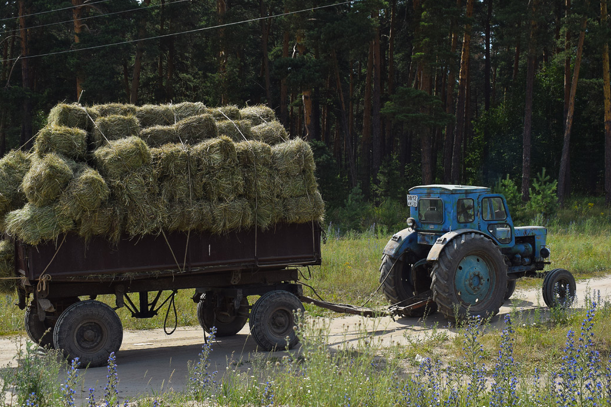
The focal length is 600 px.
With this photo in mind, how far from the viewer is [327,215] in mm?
28354

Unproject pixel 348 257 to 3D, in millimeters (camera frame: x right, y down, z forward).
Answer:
(1133, 1445, 15954)

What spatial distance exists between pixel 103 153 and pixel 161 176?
0.82 m

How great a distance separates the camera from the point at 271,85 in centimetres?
3563

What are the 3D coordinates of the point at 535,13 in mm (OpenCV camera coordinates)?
(10925, -9016, 28150)

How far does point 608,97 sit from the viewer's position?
32231mm

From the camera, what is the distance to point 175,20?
31.5m

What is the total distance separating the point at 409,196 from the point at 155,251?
5.51 meters

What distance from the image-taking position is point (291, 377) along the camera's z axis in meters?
6.01

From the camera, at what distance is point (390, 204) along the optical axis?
95.4ft

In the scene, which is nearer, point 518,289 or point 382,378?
point 382,378

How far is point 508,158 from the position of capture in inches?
1724

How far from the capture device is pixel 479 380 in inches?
262

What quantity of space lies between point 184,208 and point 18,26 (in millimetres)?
27212

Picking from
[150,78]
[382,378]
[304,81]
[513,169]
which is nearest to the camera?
[382,378]

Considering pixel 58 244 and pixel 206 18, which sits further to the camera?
pixel 206 18

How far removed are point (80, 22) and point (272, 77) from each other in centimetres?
1061

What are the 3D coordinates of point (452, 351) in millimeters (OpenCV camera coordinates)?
(2154, 2170, 8786)

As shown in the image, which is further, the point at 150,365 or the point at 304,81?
the point at 304,81

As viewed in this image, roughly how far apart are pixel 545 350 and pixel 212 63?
30.3 meters

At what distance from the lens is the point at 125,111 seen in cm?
927

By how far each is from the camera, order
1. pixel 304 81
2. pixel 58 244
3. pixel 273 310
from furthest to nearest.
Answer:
1. pixel 304 81
2. pixel 273 310
3. pixel 58 244

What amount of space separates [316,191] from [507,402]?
4.99 meters
